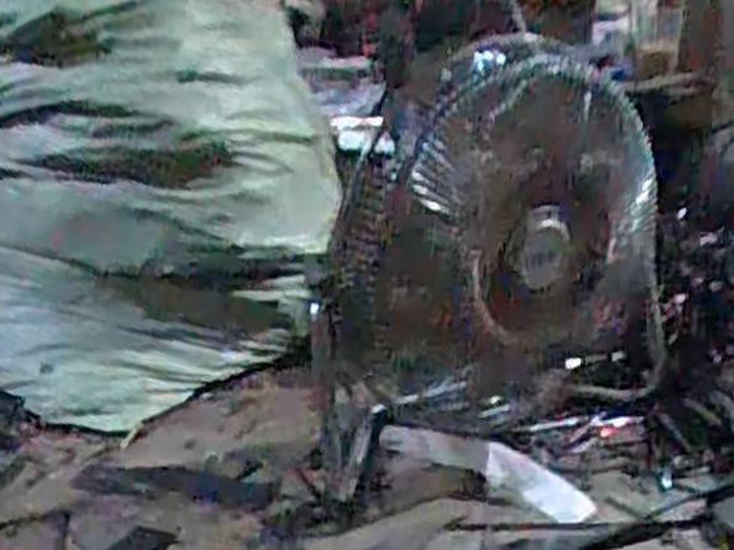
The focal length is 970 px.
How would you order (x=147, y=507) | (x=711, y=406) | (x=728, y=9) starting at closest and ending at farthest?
1. (x=147, y=507)
2. (x=711, y=406)
3. (x=728, y=9)

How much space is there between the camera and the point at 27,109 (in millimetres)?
1193

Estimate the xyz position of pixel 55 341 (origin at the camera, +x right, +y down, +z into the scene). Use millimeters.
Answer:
(-396, 85, 1222)

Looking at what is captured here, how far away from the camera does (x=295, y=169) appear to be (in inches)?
49.34

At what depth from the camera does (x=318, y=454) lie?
1084 millimetres

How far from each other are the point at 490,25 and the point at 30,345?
68.8 cm

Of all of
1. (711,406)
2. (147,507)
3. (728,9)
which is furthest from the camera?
(728,9)

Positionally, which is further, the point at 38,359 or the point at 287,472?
the point at 38,359

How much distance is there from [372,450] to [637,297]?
1.354 ft

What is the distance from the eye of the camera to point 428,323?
1105mm

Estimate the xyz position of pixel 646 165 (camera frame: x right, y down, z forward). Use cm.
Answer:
(28.7, -11.3, 100.2)

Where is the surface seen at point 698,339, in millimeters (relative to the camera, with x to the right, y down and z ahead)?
(424, 82, 1248)

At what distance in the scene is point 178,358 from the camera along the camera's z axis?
1247mm

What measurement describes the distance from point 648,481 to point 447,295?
0.301 meters

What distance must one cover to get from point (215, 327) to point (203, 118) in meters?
0.275

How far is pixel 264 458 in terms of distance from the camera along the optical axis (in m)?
1.088

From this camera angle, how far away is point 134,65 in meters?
1.195

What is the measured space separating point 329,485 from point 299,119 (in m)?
0.545

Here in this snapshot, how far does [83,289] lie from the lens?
1.224 metres

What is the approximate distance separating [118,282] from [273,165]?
24.8 cm

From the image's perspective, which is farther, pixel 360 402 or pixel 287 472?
pixel 360 402

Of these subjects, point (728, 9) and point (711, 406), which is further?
point (728, 9)

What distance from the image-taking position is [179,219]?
1202 millimetres
